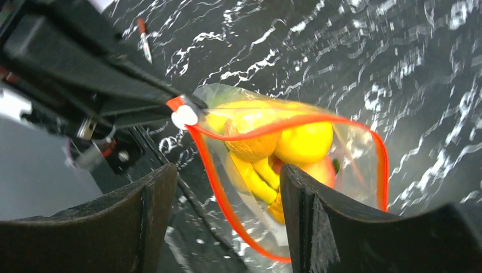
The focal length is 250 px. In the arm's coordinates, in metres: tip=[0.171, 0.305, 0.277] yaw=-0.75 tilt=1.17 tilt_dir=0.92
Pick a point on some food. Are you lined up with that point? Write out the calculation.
Food: pixel (301, 143)
Spot straight below the gripper: (259, 185)
Error right in the image ≈ 0.047 m
Error up in the image ≈ 0.041 m
Image right, in the arm's axes = (cos(yaw), sin(yaw)) = (cos(-0.75), sin(-0.75)) = (0.732, -0.682)
Image up, in the arm's axes = (-sin(yaw), cos(yaw)) = (0.682, 0.732)
Move = error right × image right + error up × image up = 0.047 × (0.732, -0.682) + 0.041 × (0.682, 0.732) = (0.062, -0.002) m
Target = tip + move = (0.171, 0.305) + (0.062, -0.002) = (0.233, 0.303) m
Distance to move = √(0.062² + (-0.002)²) = 0.062 m
Lined up (within 0.02 m)? 0.062 ≥ 0.02, so no
